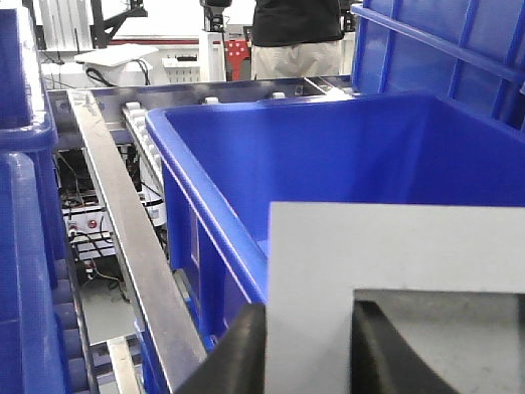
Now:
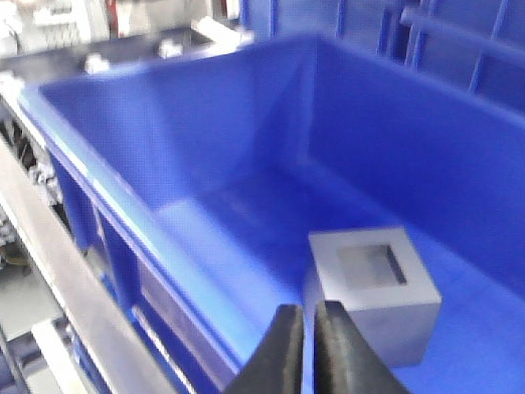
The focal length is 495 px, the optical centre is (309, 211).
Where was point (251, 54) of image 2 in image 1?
[364, 105]
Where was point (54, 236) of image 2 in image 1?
[150, 252]
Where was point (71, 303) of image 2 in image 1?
[155, 318]
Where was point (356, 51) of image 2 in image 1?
[472, 112]
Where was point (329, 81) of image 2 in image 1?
[438, 140]
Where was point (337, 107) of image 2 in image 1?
[442, 166]
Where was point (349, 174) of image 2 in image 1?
hidden
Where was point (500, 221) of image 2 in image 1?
out of view
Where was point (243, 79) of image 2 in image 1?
[352, 127]
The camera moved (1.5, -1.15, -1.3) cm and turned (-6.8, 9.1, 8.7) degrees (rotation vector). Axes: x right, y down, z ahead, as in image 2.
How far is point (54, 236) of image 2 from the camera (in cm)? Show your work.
In image 1: (150, 252)
Lens distortion: small
Without the rotation = (150, 252) rotated by (6.8, -9.1, -8.7) degrees = (63, 225)
Parallax in y = 225 - 236 = -11 px
Pixels from centre = 225 - 211 = 14 px
Depth = (focal length × move down - pixels from centre × move ahead) / parallax = (495 × (-1.15) - 14 × (-1.3)) / (-11) = (-569.25 - (-18.2)) / (-11) = -551.05 / (-11) = 50.1 cm
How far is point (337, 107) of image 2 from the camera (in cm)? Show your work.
In image 1: (442, 166)
Lens distortion: small
Without the rotation = (442, 166) rotated by (6.8, -9.1, -8.7) degrees = (350, 94)
Parallax in x = 350 - 337 = 13 px
Pixels from centre = 350 - 309 = 41 px
Depth = (focal length × move right - pixels from centre × move ahead) / parallax = (495 × 1.5 - 41 × (-1.3)) / 13 = (742.5 - (-53.3)) / 13 = 795.8 / 13 = 61.2 cm
